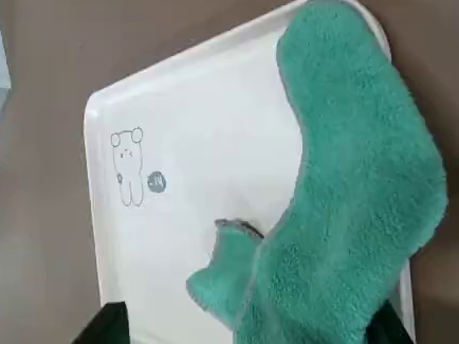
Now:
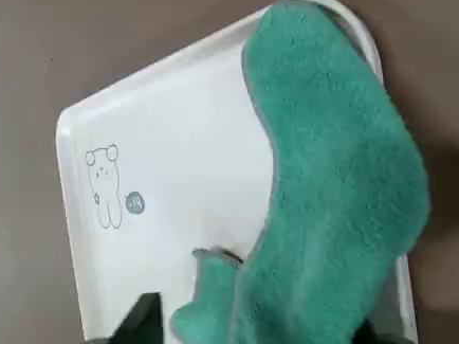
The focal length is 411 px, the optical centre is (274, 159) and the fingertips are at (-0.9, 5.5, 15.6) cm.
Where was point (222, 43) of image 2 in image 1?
[251, 34]
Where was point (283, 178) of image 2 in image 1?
[310, 164]
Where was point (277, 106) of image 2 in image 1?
[308, 98]
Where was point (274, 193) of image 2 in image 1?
[301, 176]
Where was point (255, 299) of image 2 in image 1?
[275, 270]
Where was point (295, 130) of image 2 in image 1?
[324, 122]
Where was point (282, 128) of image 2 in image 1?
[312, 119]
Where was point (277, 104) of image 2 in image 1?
[308, 96]
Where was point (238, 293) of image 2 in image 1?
[257, 263]
